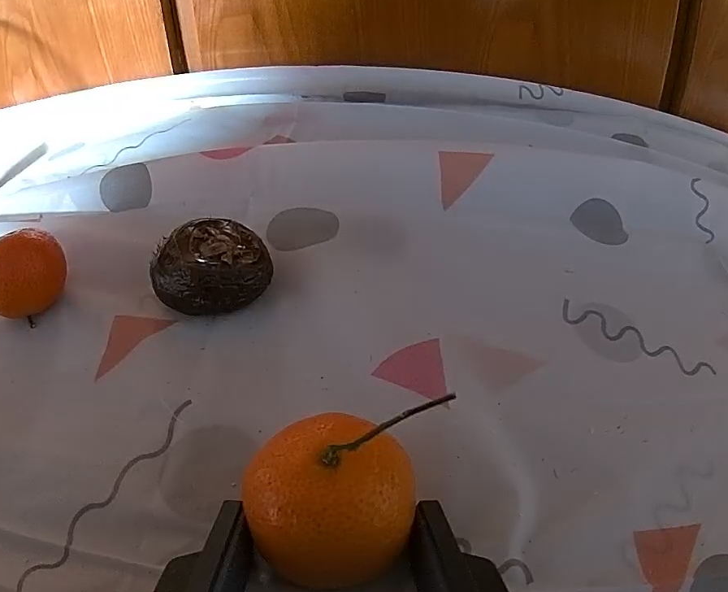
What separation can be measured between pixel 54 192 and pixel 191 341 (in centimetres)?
15.1

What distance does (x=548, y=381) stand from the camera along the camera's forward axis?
0.153 meters

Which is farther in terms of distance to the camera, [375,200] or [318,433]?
[375,200]

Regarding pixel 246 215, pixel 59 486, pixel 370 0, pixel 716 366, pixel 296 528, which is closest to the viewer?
pixel 296 528

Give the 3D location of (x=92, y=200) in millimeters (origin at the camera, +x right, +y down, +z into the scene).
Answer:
(-137, -54, 229)

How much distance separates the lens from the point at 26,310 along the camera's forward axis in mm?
163

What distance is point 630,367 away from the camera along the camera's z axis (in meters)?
0.159

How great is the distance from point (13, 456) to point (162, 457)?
2.09 inches

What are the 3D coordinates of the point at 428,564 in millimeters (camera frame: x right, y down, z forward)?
(14, 53, 89)

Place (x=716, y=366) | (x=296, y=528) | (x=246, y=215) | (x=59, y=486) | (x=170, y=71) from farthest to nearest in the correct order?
(x=170, y=71)
(x=246, y=215)
(x=716, y=366)
(x=59, y=486)
(x=296, y=528)

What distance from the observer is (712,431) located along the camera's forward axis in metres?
0.137

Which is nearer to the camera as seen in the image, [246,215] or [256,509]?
[256,509]

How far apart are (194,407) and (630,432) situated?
0.136 meters

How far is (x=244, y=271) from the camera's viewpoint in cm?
17.1

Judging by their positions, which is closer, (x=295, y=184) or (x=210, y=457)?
(x=210, y=457)

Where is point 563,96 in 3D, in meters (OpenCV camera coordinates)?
(0.141, -0.146, 0.318)

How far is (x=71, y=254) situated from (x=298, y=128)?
157mm

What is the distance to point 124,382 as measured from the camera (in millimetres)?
149

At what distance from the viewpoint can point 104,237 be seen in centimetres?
21.0

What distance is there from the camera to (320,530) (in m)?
0.092

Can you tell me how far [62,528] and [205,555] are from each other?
0.184 feet

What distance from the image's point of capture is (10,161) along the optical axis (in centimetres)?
31.7

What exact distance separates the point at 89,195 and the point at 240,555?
209mm
